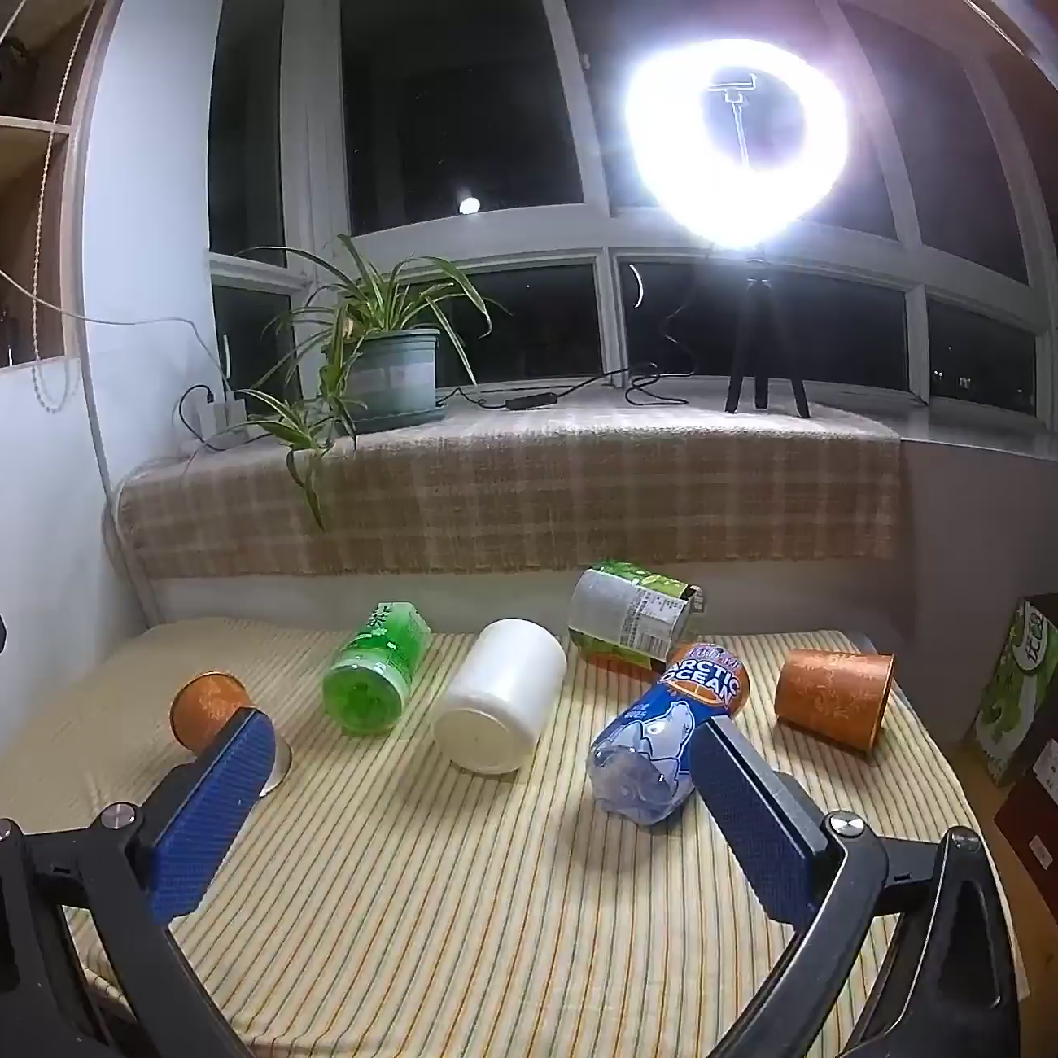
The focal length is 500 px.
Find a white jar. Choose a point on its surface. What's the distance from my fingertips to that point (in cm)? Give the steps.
Where the fingertips would meet: at (481, 700), depth ≈ 12.9 cm
White jar: at (494, 710), depth ≈ 29.8 cm
Forward = object depth − fingertip depth = 29.8 − 12.9 = 16.9 cm
Right of the fingertips ≈ 0.9 cm
Down from the fingertips ≈ 5.5 cm
Distance = √(forward² + right² + down²) = √(16.9² + 0.9² + 5.5²) = 17.8 cm
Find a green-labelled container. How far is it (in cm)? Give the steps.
Location: (372, 674)
Opposite edges: (346, 646), (410, 689)
Size in pixels = √((410 − 346)² + (689 − 646)²) = 77 px
Real size ≈ 5.9 cm
Depth = focal length × real size / size in pixels = 500 × 5.9 / 77 = 38.3 cm
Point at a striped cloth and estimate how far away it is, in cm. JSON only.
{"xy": [408, 905], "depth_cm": 22.9}
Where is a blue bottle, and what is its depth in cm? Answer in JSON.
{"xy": [638, 769], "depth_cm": 24.9}
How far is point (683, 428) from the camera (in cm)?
42.1
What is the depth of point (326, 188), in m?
1.020
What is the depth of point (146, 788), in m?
0.309
